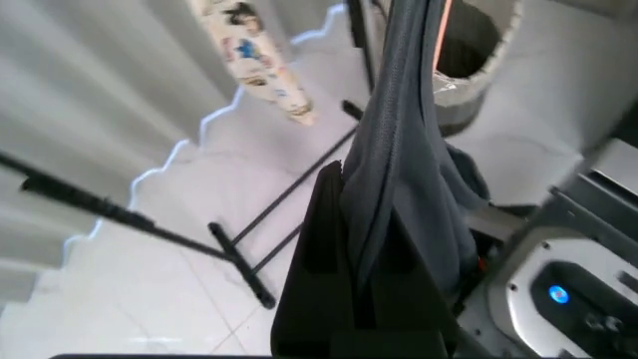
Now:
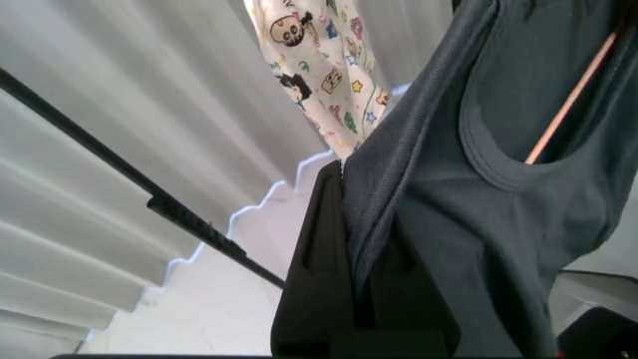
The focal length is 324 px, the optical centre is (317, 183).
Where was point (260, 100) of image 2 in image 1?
[147, 53]
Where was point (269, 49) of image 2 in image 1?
[142, 13]
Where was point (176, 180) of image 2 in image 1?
[57, 152]
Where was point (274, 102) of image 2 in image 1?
[164, 55]
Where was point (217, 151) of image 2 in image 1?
[103, 114]
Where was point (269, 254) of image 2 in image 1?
[182, 220]
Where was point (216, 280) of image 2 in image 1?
[126, 252]
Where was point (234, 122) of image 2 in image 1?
[119, 80]
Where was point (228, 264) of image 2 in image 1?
[137, 234]
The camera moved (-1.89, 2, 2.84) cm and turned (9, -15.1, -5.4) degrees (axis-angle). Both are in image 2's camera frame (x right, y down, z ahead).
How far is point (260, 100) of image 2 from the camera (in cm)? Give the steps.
Same point in image 1: (147, 53)
Lens distortion: small
With the camera's turn undone = (147, 53) rotated by (-9, 15.1, 5.4) degrees = (259, 108)
Disparity in y = 108 - 100 = 8 px, too small to triangulate
Depth by eye: about 123.5 cm
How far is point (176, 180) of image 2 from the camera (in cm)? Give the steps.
Same point in image 1: (57, 152)
Lens distortion: small
With the camera's turn undone = (57, 152) rotated by (-9, 15.1, 5.4) degrees = (177, 187)
Disparity in y = 187 - 180 = 7 px, too small to triangulate
Depth by eye: about 126.3 cm
